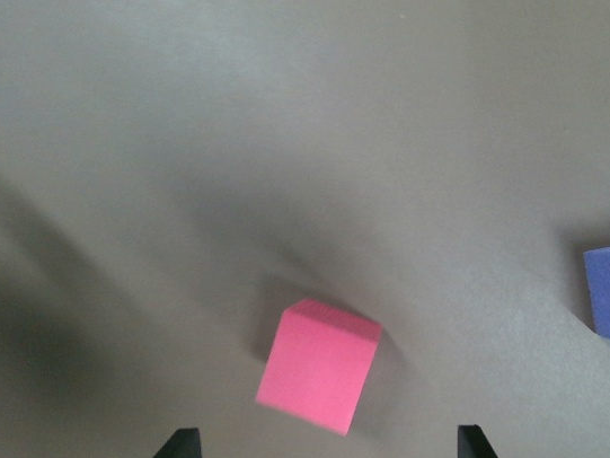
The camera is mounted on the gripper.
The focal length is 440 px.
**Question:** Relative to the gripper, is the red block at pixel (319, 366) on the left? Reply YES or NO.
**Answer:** YES.

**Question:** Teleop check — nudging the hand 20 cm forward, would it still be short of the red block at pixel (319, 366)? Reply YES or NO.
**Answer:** NO.

